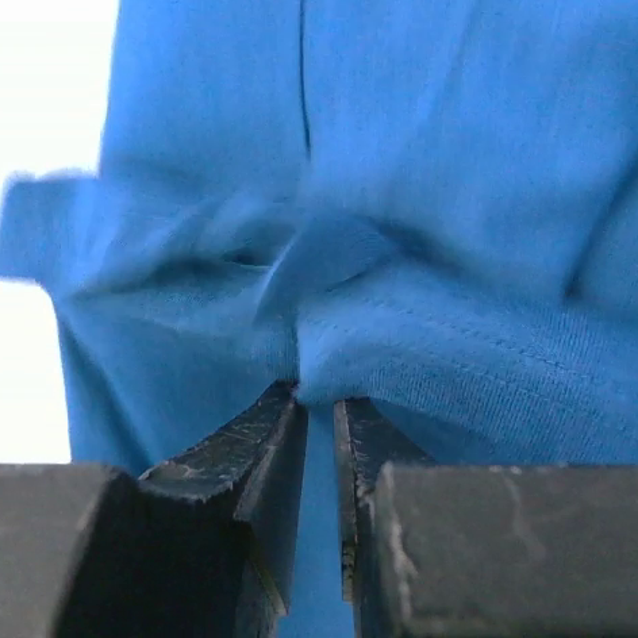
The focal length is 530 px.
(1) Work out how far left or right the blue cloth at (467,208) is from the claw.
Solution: 35 millimeters to the right or so.
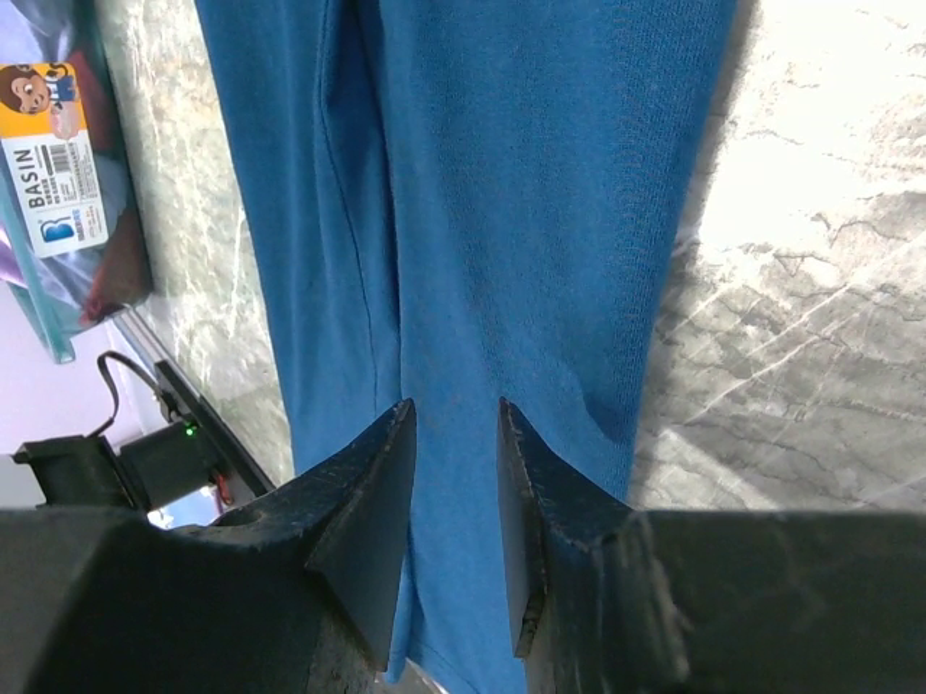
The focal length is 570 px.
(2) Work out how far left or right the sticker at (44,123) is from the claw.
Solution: 265 millimeters to the left or so.
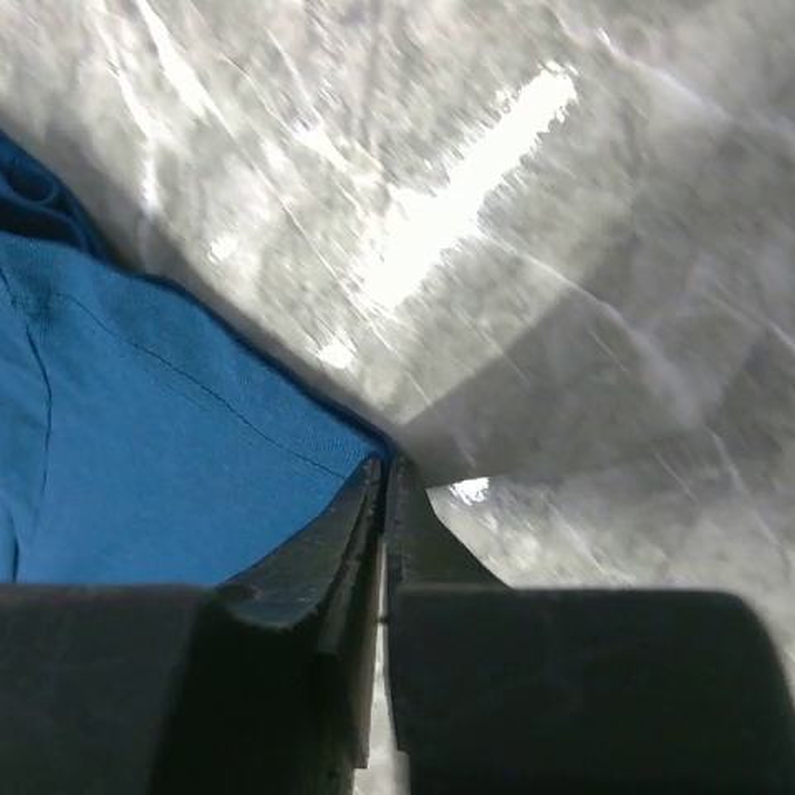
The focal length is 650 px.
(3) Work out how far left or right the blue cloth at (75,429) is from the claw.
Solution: 101 millimeters to the left or so.
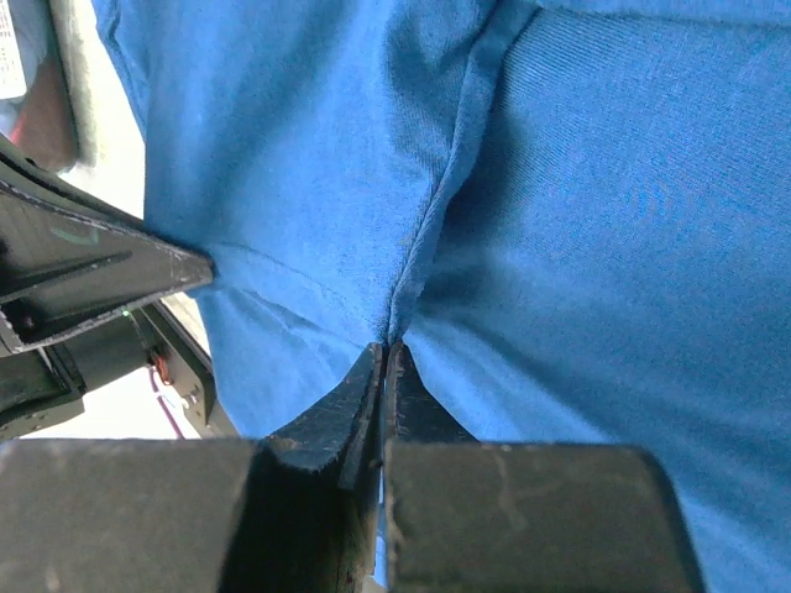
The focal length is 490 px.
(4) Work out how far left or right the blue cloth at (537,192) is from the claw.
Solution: 39 millimeters to the right or so.
